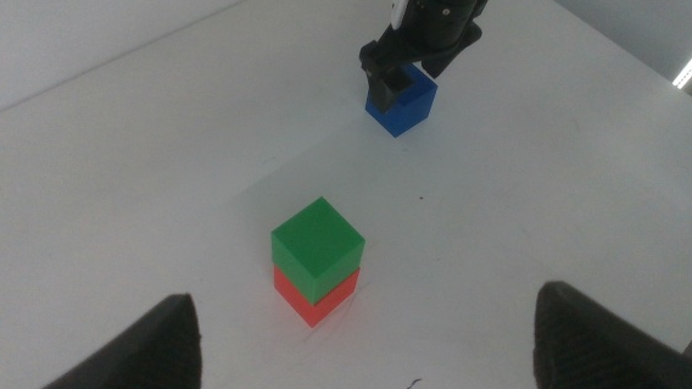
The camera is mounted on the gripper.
**Question:** Is distance camera to pixel <562, 106> smaller than 1100 mm?
A: No B: Yes
**Answer:** B

**Question:** I need to know if pixel <580, 168> is closer than 270 mm to the camera.
A: Yes B: No
**Answer:** B

**Question:** What's the distance to pixel <494, 95> from the camera position?
A: 962 mm B: 645 mm
**Answer:** B

**Question:** How long would a straight line from pixel <494, 95> to pixel <562, 106> be?
A: 80 mm B: 161 mm C: 113 mm D: 56 mm
**Answer:** A

**Question:** From the camera, how far is pixel <674, 107>?
A: 1033 mm B: 647 mm
**Answer:** B

